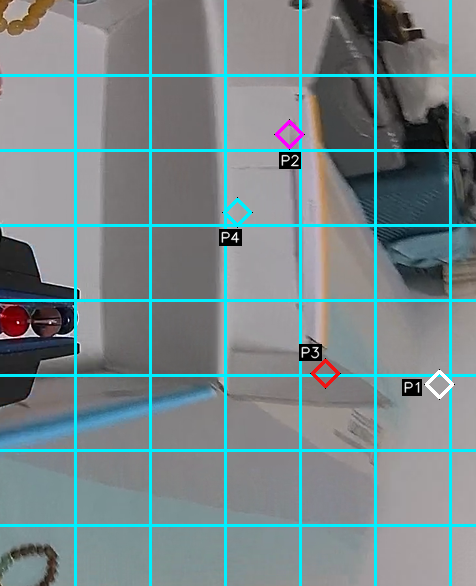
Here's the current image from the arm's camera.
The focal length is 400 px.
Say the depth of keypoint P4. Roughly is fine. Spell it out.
nineteen inches
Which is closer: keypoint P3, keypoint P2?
keypoint P3
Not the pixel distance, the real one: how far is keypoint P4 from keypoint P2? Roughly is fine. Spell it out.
five inches
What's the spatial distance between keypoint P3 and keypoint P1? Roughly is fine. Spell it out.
thirty-seven inches
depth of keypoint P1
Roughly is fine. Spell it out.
forty-three inches
